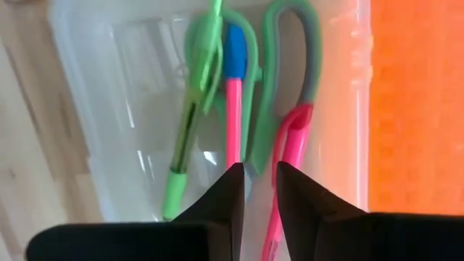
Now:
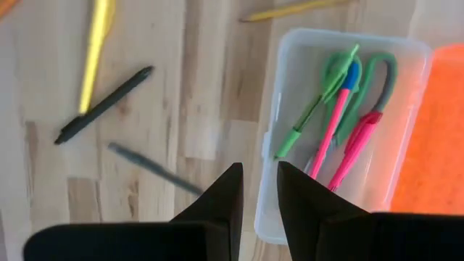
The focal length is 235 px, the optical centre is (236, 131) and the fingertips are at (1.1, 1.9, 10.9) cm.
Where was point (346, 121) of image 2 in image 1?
[258, 133]
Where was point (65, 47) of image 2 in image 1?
out of view
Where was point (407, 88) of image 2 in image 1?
[341, 50]
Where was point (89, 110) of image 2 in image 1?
out of view
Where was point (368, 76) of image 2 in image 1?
[270, 45]
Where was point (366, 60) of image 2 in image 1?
[258, 17]
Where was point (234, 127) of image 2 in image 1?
[84, 186]
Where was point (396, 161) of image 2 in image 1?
[358, 175]
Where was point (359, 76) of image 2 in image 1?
[254, 49]
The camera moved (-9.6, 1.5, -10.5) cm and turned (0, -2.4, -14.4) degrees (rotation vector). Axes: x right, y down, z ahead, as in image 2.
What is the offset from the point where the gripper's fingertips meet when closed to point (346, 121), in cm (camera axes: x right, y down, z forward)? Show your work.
Same point in image 1: (258, 133)
Lens distortion: small
Corrected for the turn = (258, 133) rotated by (0, 2.4, 14.4) degrees = (267, 140)
Parallax in x = 267 − 346 = -79 px
Pixels from centre = 267 − 236 = 31 px
Depth = (focal length × move right − pixels from centre × move ahead) / parallax = (235 × (-9.6) − 31 × (-10.5)) / (-79) = (-2256 − (-325.5)) / (-79) = -1930.5 / (-79) = 24.4 cm
Right of the camera ≈ 11.6 cm
Down from the camera ≈ -1.0 cm
From the fingertips = (right, down, depth) − fingertips = (11.6, -1.0, 24.4) − (1.1, 1.9, 10.9) = (10.5, -2.9, 13.5) cm
Is that point where the fingertips would close? no
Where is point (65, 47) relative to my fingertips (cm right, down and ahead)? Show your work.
Same point in image 1: out of view, so can't triangulate
Estimated depth ≈ 24.4 cm
Right of the camera ≈ -18.0 cm
Down from the camera ≈ -8.8 cm
From the fingertips = (right, down, depth) − fingertips = (-18.0, -8.8, 24.4) − (1.1, 1.9, 10.9) = (-19.1, -10.7, 13.5) cm
Is that point where the fingertips would close? no
